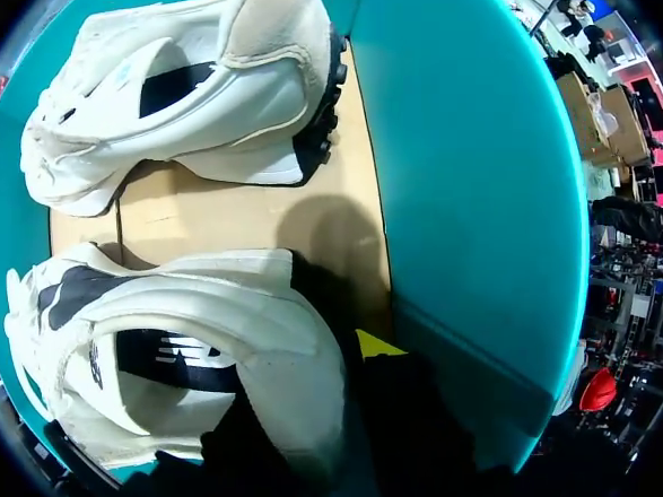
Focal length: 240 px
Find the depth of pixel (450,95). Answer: 65 mm.
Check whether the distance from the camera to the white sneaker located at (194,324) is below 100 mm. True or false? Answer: True.
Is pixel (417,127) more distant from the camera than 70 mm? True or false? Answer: True.
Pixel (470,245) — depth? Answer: 74 mm.
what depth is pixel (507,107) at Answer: 43 mm.
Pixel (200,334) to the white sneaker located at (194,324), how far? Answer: 4 mm.
